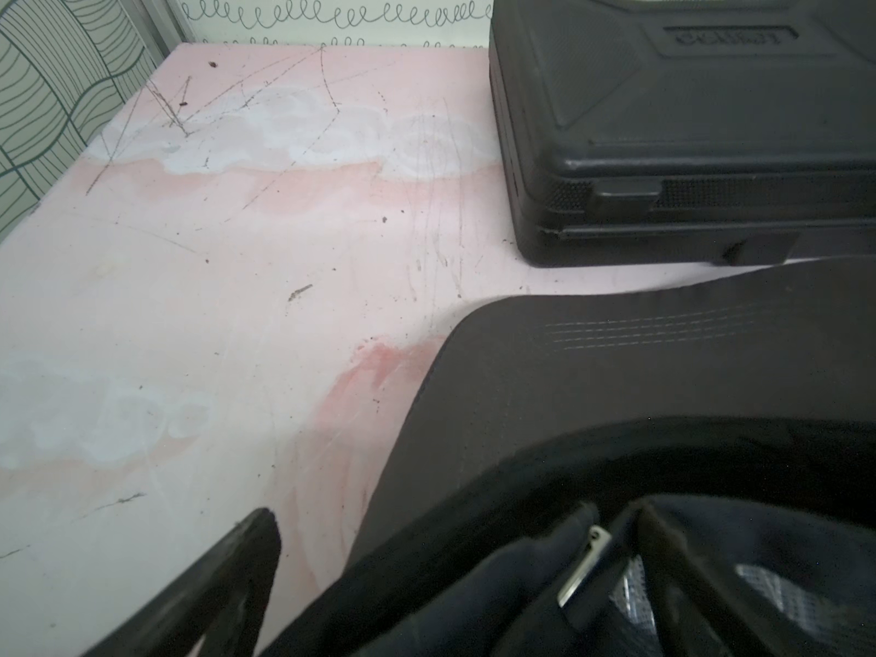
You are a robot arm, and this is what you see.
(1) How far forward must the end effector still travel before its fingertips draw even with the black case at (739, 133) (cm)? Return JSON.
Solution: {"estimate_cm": 10.2}
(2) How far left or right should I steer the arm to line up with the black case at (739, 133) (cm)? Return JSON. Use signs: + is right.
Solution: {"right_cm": 11.4}
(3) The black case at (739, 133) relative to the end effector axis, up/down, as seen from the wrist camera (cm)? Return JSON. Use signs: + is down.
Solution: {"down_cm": -8.4}
